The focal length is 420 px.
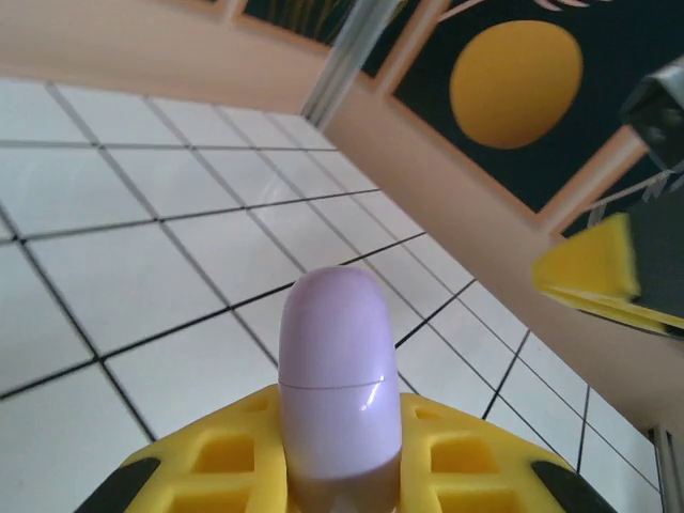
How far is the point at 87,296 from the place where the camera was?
263 millimetres

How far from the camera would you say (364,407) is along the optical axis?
0.207 feet

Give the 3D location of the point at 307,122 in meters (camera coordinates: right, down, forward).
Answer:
(-0.055, -0.232, 0.717)

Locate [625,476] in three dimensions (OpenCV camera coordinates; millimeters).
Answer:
(301, 229, 441)

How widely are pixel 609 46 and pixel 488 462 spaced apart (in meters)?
0.650

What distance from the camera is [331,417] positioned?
6.2 cm

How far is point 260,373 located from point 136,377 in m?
0.080

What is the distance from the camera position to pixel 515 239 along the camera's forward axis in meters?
0.644

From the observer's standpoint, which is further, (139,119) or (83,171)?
(139,119)

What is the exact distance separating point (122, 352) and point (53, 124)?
0.239 meters

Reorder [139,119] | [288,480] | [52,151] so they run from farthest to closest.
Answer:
[139,119] → [52,151] → [288,480]

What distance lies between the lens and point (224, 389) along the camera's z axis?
26.7 centimetres

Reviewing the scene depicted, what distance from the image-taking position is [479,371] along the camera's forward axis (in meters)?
0.437

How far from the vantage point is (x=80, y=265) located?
27.7 cm

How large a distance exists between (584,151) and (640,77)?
10.4 cm

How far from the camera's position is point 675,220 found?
6.07 inches

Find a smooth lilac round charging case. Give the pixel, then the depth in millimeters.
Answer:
[339,385], 63 millimeters

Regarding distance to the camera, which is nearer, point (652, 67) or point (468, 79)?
point (652, 67)
